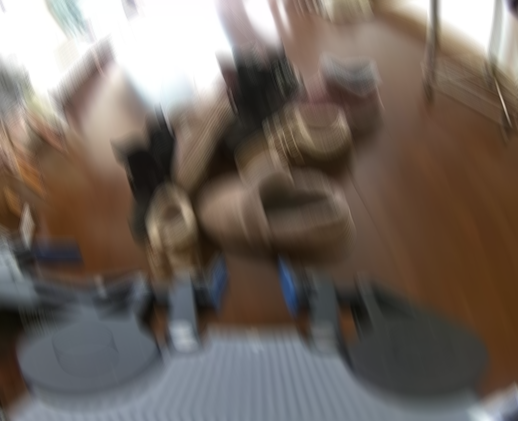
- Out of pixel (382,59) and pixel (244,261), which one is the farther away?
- It would be pixel (382,59).
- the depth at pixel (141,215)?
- 19.7in from the camera.
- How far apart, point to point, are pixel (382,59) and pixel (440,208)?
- Around 23.3in.
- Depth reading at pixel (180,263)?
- Close to 16.3in.
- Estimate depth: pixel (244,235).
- I'd say 15.5in.
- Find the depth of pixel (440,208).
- Close to 13.7in.
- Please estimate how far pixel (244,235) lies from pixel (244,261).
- Roughly 2.5in in a straight line.
